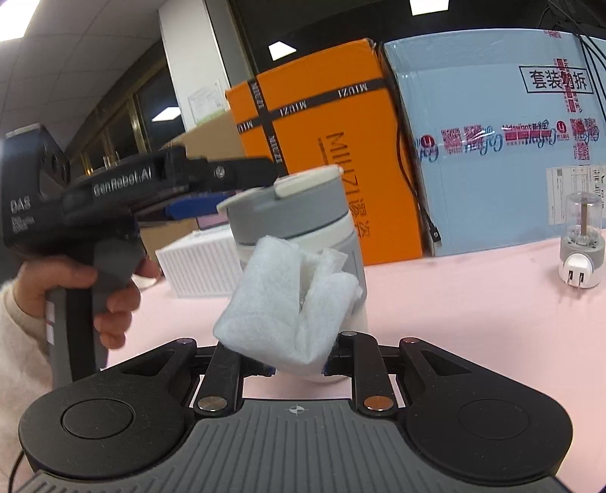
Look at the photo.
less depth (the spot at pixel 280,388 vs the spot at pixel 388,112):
The spot at pixel 280,388
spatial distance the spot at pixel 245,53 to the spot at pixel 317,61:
210.2 cm
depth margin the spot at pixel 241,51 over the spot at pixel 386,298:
148.6 cm
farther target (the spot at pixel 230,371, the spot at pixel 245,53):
The spot at pixel 245,53
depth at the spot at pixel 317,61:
28.6 cm
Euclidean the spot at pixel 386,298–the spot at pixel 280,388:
15.0 cm
